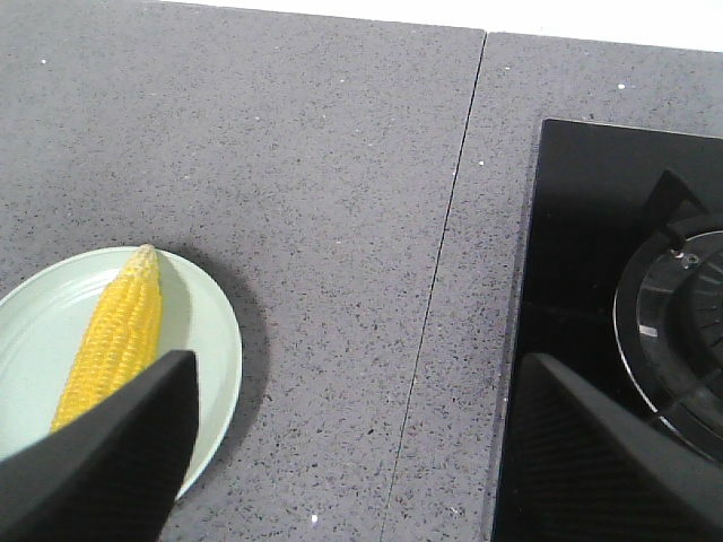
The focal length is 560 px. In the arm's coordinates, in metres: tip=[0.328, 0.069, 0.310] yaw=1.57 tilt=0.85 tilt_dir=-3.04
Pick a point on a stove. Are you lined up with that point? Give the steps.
Stove: pixel (633, 283)
Spot straight below the gripper: (398, 486)
Error right in the picture ≈ 0.159 m
Error up in the picture ≈ 0.126 m
Picture right, in the arm's axes = (cos(yaw), sin(yaw)) = (cos(1.57), sin(1.57)) = (0.001, 1.000)
Picture up, in the arm's axes = (-sin(yaw), cos(yaw)) = (-1.000, 0.001)
Move = error right × picture right + error up × picture up = 0.159 × (0.001, 1.000) + 0.126 × (-1.000, 0.001) = (-0.126, 0.159) m
Goal = tip + move = (0.328, 0.069) + (-0.126, 0.159) = (0.202, 0.228) m
Distance to move = √((-0.126)² + 0.159²) = 0.203 m
Lined up (within 0.02 m)? 0.203 ≥ 0.02, so no
